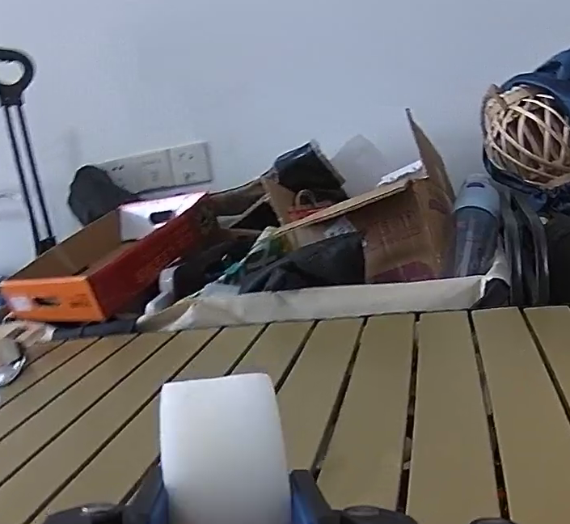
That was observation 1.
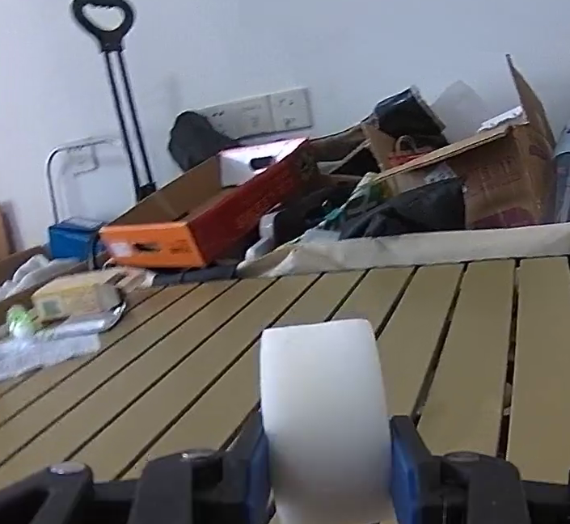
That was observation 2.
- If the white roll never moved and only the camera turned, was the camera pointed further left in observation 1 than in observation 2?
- No.
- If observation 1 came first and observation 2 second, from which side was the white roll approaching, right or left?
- Left.
